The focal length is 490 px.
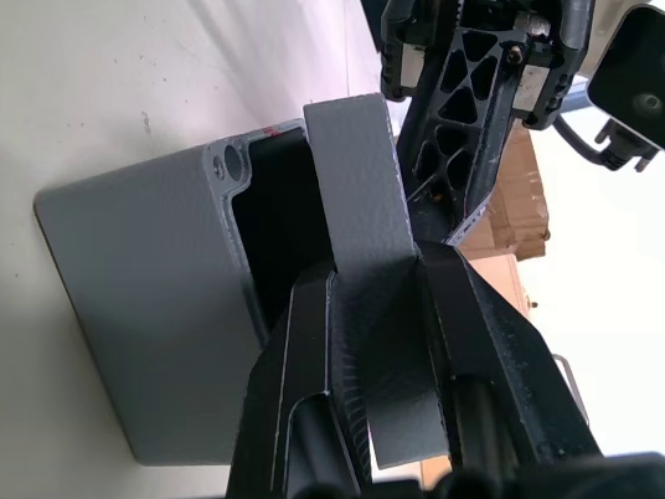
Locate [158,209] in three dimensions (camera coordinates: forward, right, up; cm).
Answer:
(9.8, -3.5, 0.8)

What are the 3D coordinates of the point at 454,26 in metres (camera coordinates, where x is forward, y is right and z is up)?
(0.133, 0.034, 0.061)

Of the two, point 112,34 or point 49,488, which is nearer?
point 49,488

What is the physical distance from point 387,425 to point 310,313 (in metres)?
0.032

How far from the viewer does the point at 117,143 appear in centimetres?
13.0

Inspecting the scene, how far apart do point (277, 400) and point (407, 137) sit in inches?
3.35

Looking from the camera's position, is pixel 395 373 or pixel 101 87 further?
pixel 101 87

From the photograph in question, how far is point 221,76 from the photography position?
19.9 centimetres

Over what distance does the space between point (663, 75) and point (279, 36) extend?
0.193 m

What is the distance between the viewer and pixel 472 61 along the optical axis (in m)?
0.129

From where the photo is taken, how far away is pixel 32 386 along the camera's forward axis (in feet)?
0.314

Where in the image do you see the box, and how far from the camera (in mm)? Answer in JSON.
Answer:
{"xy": [132, 284], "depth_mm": 103}

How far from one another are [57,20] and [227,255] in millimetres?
76

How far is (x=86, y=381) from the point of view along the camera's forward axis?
10.9 cm

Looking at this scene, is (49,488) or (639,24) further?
(639,24)

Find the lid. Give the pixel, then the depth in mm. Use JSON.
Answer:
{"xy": [356, 171], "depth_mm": 90}

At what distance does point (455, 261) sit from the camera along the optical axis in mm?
83

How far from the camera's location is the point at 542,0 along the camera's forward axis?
133 mm

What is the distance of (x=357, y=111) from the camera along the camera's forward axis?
0.091 meters
